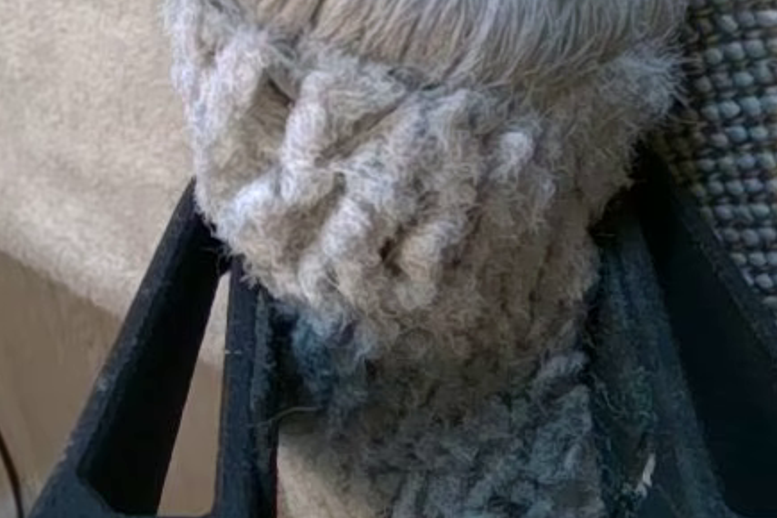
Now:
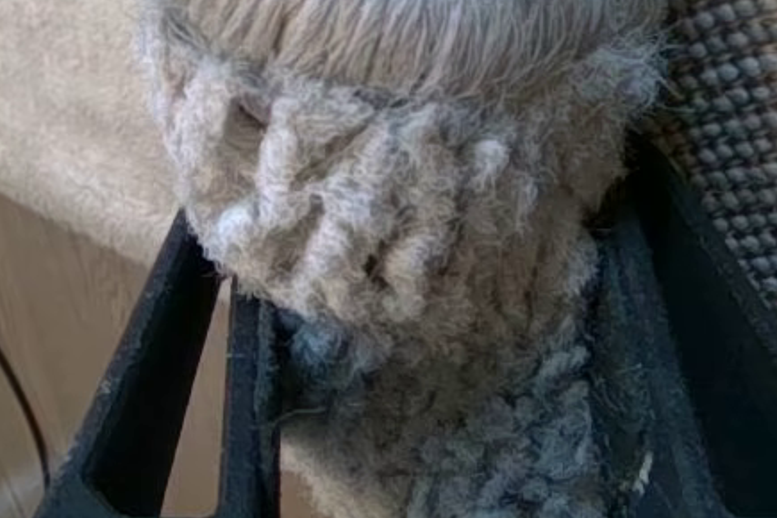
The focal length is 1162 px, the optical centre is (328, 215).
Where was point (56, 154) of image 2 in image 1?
[35, 203]
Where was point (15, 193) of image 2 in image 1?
out of view
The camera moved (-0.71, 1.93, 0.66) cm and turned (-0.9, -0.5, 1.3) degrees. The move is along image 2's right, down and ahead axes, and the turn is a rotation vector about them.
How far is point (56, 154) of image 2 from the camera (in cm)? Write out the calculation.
Match in image 1: (35, 203)
Lens distortion: small
With the camera's turn undone = (35, 203) rotated by (0.9, 0.5, -1.3) degrees = (45, 191)
Disparity in y = 191 − 154 = 37 px
Pixels from centre = 191 − 215 = -24 px
Depth = (focal length × move down − pixels from centre × move ahead) ÷ disparity = (1162 × 1.93 − (-24) × 0.66) ÷ 37 = (2242.66 − (-15.84)) ÷ 37 = 2258.5 ÷ 37 = 61.0 cm
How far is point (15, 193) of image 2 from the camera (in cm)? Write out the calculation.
Match in image 1: out of view, so can't triangulate
Depth ≈ 67.6 cm
